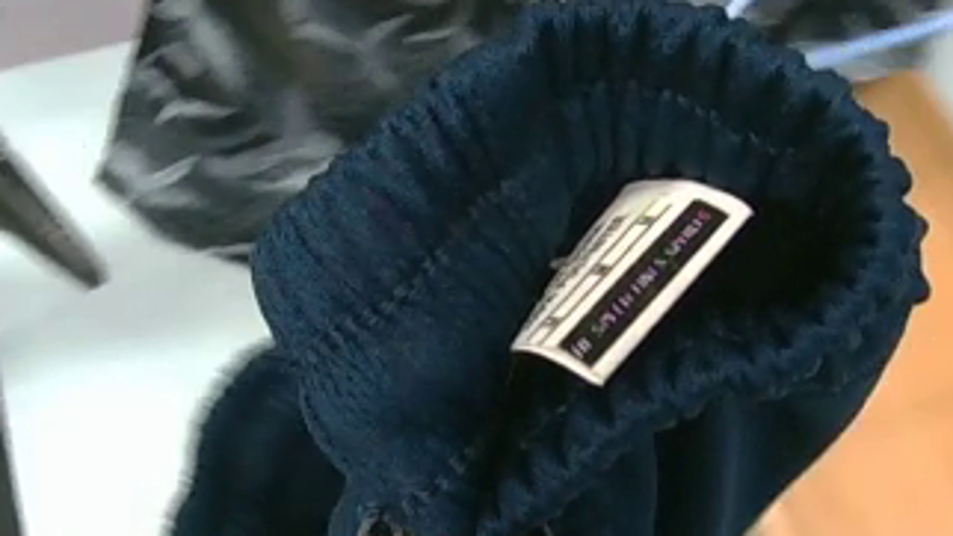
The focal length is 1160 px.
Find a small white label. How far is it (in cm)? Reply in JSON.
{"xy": [634, 273], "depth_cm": 12.2}
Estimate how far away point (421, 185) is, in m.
0.120
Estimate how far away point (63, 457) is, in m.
0.630
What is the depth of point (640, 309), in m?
0.119
